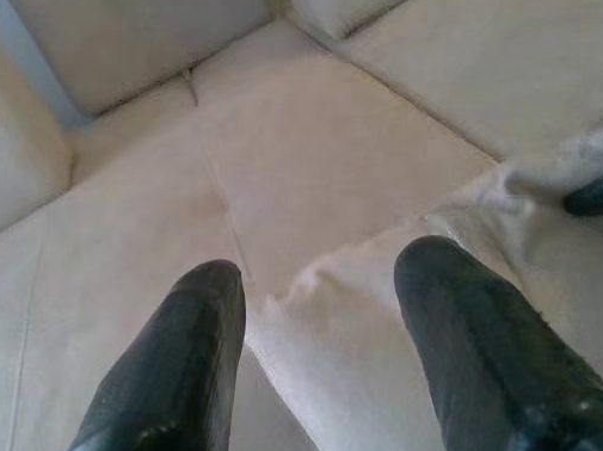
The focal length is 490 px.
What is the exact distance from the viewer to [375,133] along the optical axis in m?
0.642

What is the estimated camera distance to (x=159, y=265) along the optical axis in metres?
0.605

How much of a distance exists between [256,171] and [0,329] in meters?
0.405

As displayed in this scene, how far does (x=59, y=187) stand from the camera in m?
0.908

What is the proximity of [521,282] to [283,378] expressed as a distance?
0.484ft

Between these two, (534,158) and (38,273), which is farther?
(38,273)

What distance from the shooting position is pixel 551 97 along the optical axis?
555mm

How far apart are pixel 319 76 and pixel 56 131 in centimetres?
56.7

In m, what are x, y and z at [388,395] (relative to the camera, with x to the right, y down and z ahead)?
(0.048, 0.095, 0.278)

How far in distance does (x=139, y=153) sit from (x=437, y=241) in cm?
88.0

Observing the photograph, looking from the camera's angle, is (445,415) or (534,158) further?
(534,158)

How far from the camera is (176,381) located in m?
0.061

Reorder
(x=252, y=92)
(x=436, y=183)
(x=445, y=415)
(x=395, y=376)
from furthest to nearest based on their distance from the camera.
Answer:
1. (x=252, y=92)
2. (x=436, y=183)
3. (x=395, y=376)
4. (x=445, y=415)

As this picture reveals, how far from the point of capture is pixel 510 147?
0.541 meters

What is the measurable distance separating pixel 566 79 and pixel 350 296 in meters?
0.436

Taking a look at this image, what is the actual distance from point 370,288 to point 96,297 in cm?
43.9

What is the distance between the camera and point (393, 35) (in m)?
0.855

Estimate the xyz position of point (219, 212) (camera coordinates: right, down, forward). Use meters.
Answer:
(-0.109, -0.016, 0.643)

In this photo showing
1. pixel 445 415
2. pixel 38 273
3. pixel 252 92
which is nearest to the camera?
pixel 445 415

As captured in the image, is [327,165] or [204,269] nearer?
[204,269]

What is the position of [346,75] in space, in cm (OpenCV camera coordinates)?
(7.6, -25.2, 82.3)

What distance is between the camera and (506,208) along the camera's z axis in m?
0.286

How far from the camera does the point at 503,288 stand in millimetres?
76
